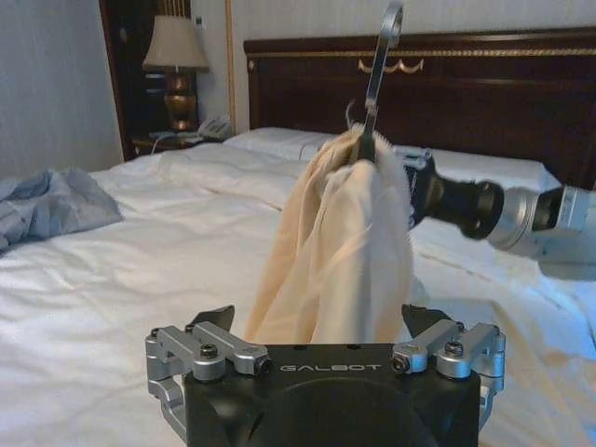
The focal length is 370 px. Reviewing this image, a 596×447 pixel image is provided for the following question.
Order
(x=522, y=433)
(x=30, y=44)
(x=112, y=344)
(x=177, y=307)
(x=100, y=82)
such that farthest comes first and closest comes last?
(x=100, y=82) → (x=30, y=44) → (x=177, y=307) → (x=112, y=344) → (x=522, y=433)

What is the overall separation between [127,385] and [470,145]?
5.718 feet

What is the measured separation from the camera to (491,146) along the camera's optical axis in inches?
66.85

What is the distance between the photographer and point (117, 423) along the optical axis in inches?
17.49

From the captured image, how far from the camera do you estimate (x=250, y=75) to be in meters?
2.336

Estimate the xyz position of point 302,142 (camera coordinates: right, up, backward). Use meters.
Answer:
(0.012, 0.458, -1.943)

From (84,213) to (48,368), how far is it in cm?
58.1

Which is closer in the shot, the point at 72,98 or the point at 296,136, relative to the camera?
the point at 296,136

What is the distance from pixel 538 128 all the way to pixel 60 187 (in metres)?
1.825

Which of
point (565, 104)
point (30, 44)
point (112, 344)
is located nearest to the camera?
point (112, 344)

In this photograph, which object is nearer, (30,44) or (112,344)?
(112,344)

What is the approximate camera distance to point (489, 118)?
65.60 inches

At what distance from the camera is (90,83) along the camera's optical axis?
128.65 inches

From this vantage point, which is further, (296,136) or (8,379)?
(296,136)

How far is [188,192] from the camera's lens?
1.306m

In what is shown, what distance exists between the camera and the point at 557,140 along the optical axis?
154.8 centimetres

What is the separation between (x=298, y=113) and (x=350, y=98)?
37.3 cm

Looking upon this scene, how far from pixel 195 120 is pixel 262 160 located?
140.2 centimetres

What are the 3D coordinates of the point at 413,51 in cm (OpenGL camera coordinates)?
(54.3, 85.1, -175.4)

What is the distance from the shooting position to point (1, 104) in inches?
109.97

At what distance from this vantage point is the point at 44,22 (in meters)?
2.884

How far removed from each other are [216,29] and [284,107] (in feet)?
2.548

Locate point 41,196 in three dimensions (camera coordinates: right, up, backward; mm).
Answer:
(-699, 88, -983)
